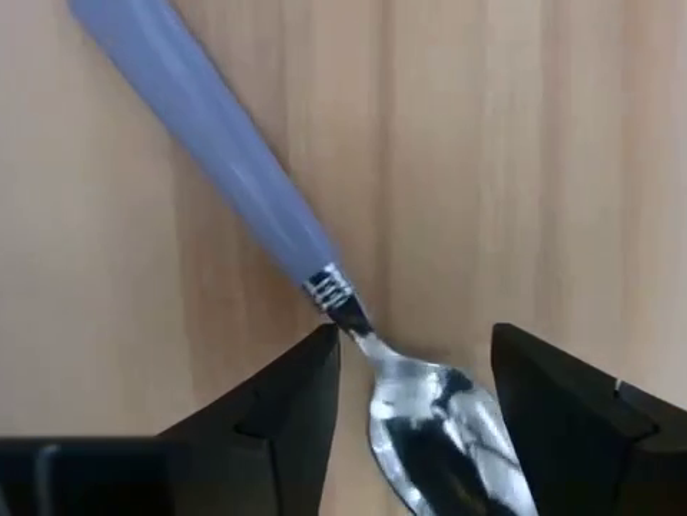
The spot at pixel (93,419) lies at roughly 127 millimeters from the camera.
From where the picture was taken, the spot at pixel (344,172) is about 113 millimeters away.
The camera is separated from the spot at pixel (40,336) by 125 millimeters.
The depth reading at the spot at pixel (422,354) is 119 millimeters.
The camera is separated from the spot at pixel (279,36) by 108 millimeters.
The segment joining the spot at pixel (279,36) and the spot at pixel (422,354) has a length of 84 millimeters.
